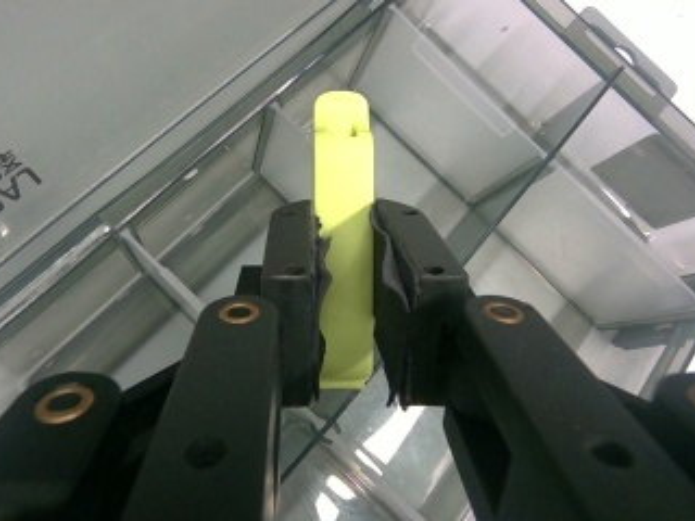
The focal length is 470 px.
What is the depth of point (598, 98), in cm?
14.4
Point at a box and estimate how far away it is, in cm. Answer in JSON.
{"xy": [81, 135], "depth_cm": 14.3}
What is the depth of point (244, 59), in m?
0.163
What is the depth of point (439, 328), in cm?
8.0
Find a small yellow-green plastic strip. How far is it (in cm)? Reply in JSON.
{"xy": [344, 146], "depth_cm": 9.4}
